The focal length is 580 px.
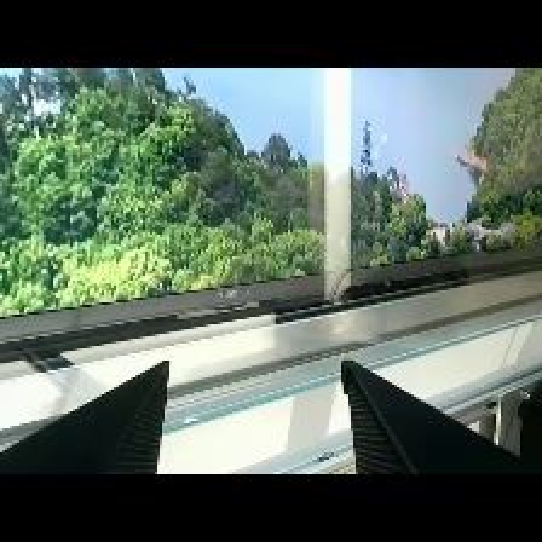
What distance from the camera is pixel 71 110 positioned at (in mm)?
282

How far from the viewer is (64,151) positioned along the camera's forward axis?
0.928 ft

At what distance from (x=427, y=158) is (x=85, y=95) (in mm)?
261

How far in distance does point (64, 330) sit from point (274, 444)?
6.46 inches

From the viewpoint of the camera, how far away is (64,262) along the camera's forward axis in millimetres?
291

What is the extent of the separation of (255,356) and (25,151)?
181mm

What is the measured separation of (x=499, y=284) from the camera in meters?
0.513

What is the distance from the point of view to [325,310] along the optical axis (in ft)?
1.310

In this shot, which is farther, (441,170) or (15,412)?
(441,170)

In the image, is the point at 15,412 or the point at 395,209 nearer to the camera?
the point at 15,412

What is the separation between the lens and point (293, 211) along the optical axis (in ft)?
1.216

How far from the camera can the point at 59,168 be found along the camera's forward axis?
283 mm

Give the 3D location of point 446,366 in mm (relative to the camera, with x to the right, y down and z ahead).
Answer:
(160, 71, 481)

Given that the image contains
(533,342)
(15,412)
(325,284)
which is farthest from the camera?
(533,342)

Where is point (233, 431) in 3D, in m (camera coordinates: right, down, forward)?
(-0.012, 0.095, 0.365)

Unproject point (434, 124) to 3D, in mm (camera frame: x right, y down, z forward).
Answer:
(136, -117, 436)

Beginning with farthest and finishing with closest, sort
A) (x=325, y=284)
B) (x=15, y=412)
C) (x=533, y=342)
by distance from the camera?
(x=533, y=342), (x=325, y=284), (x=15, y=412)

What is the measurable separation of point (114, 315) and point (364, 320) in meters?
0.190

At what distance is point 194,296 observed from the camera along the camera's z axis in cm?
33.7

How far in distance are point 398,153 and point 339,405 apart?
7.30 inches

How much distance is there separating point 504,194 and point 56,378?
1.295 feet

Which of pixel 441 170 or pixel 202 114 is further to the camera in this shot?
pixel 441 170

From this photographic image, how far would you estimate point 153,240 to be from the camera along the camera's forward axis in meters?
0.317
